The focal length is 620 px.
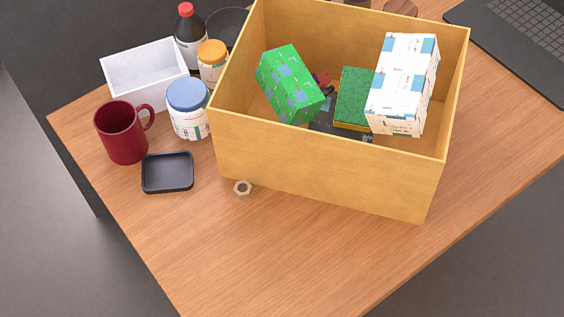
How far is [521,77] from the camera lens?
1323 mm

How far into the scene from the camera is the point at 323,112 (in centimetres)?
116.4

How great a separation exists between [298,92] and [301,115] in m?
0.043

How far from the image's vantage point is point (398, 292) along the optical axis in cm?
201.6

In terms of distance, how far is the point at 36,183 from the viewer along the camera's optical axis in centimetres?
227.8

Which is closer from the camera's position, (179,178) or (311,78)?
(311,78)

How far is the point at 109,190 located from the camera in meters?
1.209

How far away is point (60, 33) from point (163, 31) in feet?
1.020

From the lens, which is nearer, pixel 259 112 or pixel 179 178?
pixel 179 178

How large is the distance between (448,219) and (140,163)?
2.000 ft

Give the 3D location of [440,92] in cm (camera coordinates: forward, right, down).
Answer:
(127.4, 32.7, -13.7)

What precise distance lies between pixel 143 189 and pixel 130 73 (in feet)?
0.955

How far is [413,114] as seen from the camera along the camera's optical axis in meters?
1.007

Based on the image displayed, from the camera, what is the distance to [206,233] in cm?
115.4

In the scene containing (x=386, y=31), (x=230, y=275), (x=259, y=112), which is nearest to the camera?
(x=230, y=275)

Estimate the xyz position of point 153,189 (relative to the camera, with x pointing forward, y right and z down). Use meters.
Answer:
(1.192, -0.247, 0.060)

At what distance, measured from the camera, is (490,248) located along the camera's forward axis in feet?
6.858

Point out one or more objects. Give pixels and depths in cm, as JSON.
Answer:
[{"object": "jar", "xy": [189, 107], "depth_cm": 117.7}, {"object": "box", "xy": [289, 85], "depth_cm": 106.0}, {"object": "bin", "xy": [145, 72], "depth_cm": 135.4}]
